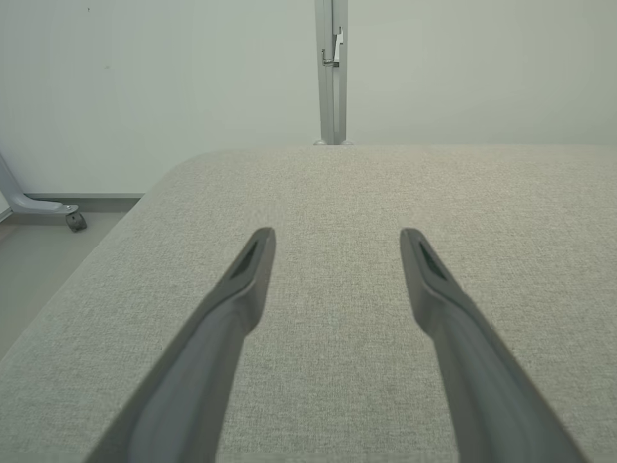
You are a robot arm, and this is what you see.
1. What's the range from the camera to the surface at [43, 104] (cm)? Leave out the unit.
76.0
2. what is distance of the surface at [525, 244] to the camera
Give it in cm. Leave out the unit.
25.8
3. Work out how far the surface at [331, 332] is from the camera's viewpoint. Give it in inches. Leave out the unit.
8.7
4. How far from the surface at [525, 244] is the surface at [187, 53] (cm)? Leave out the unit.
72.8
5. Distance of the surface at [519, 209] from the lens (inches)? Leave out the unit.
11.5
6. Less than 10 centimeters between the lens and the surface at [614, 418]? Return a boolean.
false
